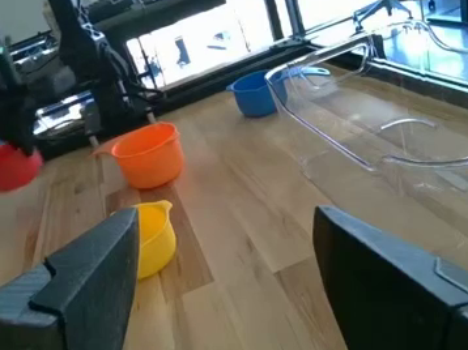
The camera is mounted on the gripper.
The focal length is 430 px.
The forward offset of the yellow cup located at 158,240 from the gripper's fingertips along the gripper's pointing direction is 22.1cm.
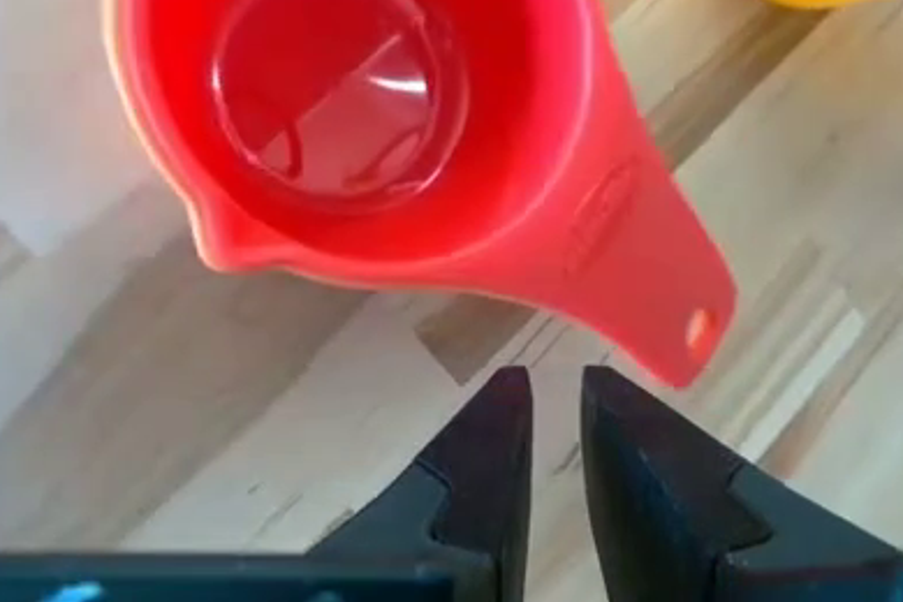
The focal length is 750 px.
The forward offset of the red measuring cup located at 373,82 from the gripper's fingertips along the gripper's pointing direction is 7.6cm.
